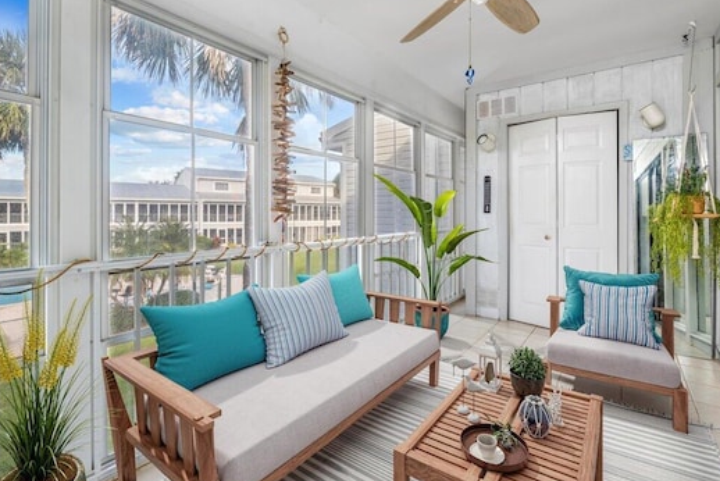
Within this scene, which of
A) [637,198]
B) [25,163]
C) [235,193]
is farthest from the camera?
[637,198]

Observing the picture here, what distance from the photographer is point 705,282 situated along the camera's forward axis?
3633mm

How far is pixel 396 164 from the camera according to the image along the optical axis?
14.2ft

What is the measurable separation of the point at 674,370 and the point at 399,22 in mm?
3033

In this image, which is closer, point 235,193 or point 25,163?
point 25,163

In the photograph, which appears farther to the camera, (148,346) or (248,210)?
(248,210)

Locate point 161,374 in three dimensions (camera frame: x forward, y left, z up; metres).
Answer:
(1.74, 0.89, -0.60)

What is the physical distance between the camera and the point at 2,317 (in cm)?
164

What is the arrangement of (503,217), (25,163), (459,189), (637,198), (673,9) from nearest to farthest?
(25,163), (673,9), (637,198), (503,217), (459,189)

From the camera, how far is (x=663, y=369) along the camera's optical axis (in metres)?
2.42

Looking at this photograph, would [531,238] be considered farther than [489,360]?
Yes

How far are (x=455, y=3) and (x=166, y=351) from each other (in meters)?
2.33

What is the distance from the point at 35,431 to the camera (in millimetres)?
1377

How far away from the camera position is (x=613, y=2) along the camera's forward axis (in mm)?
2945

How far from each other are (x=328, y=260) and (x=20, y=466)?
92.3 inches

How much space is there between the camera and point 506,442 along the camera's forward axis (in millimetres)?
1474

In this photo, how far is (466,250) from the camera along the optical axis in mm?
5079

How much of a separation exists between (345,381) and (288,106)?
1946 mm

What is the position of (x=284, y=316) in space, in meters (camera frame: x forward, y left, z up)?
(2.19, 0.43, -0.42)

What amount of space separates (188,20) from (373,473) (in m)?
2.68

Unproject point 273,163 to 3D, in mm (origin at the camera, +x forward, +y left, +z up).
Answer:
(2756, 630, 558)

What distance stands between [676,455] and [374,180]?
2.84 meters

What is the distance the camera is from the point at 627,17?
10.4 ft
